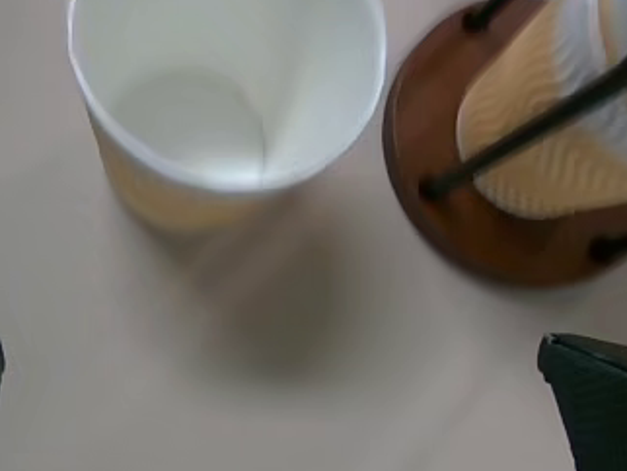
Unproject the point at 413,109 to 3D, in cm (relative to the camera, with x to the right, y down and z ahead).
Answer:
(3.4, -4.3, 27.7)

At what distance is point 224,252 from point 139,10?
8.1 cm

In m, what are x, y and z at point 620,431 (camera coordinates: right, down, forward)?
(0.033, 0.022, 0.089)

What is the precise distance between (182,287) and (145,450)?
53 mm

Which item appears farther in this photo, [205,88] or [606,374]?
[205,88]

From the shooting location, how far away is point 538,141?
20.6 centimetres

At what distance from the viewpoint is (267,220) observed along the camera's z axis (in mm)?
260

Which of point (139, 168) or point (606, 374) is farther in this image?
point (139, 168)

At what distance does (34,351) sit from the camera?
0.225 m

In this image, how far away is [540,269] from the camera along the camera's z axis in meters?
0.274

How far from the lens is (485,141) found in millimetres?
251

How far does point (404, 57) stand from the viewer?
0.285 meters

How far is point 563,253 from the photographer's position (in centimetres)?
27.8

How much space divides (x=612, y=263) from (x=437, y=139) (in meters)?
0.074

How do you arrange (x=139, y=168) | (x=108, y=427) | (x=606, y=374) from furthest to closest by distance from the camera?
(x=108, y=427)
(x=139, y=168)
(x=606, y=374)

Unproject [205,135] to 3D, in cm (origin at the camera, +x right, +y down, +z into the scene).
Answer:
(-3.6, -3.3, 25.5)

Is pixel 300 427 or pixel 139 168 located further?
pixel 300 427

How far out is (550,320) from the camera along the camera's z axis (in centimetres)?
28.5

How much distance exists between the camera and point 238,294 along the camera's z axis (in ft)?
0.823

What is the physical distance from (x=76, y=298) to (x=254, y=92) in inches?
3.51

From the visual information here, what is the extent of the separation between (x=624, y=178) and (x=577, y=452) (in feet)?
0.412

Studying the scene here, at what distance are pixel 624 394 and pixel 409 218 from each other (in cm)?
18.6

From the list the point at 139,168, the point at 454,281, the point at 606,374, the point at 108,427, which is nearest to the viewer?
the point at 606,374
